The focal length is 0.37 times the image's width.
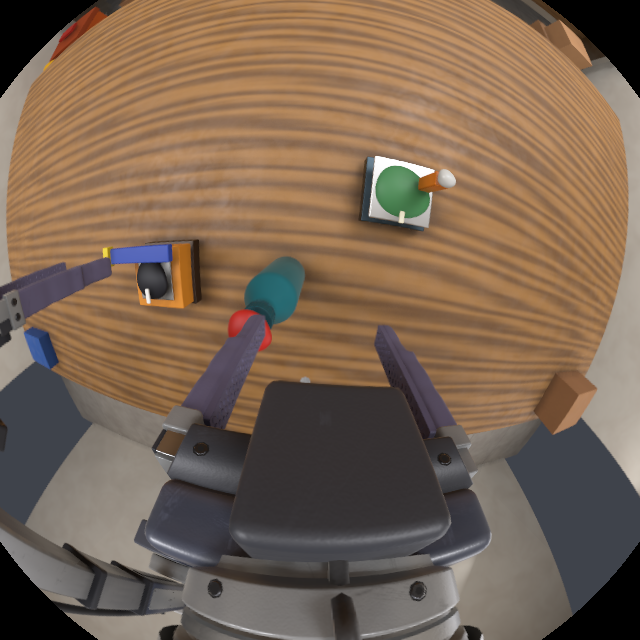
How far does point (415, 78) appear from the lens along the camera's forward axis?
245 mm

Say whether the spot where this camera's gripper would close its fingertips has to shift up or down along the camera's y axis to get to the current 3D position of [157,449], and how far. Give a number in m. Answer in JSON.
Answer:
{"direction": "down", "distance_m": 0.033}

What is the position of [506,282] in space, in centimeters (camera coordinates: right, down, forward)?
(41.7, -8.4, 40.4)

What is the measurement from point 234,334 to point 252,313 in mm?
24

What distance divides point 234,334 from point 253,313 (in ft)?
0.08

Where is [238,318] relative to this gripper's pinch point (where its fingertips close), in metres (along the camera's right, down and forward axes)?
(-0.068, -0.009, 0.016)

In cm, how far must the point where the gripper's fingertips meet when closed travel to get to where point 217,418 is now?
10.3

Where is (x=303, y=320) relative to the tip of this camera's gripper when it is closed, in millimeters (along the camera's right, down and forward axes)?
(-32, -7, 273)

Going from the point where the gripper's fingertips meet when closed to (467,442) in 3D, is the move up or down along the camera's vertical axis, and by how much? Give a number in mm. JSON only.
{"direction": "down", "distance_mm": 38}

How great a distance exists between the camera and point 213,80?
24.5cm

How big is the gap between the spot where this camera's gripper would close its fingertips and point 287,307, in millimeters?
102

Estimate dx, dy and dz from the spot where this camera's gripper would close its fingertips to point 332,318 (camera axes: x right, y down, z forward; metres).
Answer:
(0.023, -0.010, 0.272)

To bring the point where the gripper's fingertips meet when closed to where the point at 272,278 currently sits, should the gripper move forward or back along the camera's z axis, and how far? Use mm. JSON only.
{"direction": "forward", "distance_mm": 88}

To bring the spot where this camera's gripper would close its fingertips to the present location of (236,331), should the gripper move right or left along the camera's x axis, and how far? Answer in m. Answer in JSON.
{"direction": "left", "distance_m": 0.070}

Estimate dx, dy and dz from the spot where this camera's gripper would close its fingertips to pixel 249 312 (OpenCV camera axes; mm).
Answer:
(-58, -14, 17)

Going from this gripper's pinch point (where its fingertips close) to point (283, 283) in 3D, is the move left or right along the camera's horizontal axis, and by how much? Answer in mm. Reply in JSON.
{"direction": "left", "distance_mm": 42}

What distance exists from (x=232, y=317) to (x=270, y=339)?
0.04 m

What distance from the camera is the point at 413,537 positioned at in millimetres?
20

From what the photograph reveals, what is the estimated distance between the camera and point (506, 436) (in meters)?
1.90

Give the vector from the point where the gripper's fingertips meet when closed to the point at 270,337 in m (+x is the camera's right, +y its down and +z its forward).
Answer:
(-0.042, 0.007, 0.024)
